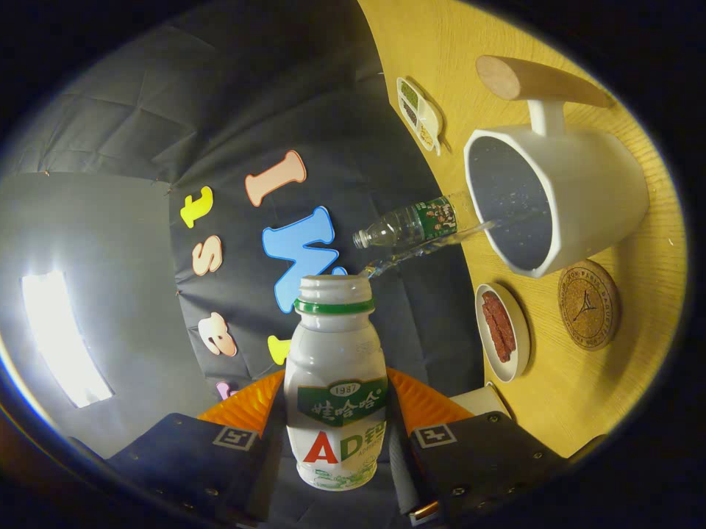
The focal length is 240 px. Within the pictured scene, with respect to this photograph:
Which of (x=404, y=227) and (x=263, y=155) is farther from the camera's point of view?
(x=263, y=155)

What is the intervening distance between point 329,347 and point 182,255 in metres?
1.247

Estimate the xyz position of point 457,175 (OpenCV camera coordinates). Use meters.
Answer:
(0.186, -0.183, 0.374)

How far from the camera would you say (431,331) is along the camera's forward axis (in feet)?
2.116

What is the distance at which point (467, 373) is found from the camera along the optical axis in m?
0.594

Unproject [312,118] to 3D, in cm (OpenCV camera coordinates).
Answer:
(-15.5, -69.0, 80.8)

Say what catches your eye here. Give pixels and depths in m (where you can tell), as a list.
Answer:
- bottle (337, 383): 0.089 m
- white cup (560, 199)
- small dish (502, 331): 0.284 m
- table (451, 43)

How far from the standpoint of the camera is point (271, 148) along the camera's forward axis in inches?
33.99

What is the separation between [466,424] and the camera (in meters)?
0.060

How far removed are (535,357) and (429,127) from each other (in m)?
0.435

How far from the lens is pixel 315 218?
2.635 ft

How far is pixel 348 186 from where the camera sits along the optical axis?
0.774 meters

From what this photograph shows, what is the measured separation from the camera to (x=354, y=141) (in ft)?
2.523

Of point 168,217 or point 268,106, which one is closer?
point 268,106

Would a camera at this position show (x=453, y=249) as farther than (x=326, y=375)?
Yes

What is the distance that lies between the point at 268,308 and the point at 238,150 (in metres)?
0.803

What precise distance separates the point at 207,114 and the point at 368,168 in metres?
0.766

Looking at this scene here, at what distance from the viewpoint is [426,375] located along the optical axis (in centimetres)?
63.3
